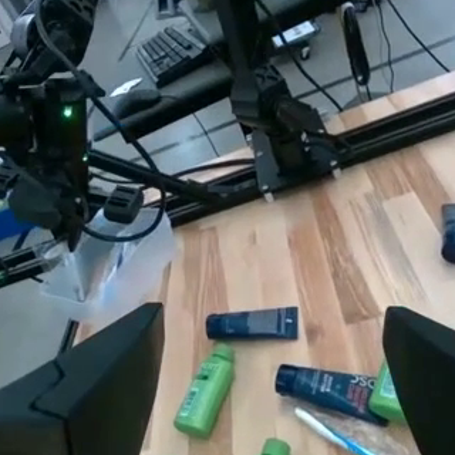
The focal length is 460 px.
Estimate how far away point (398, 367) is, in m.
0.10
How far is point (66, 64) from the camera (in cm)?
44.1
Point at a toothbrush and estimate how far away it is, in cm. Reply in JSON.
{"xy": [304, 415], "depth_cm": 42.5}
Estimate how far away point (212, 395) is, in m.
0.46
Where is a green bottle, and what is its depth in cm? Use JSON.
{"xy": [196, 415], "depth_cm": 44.6}
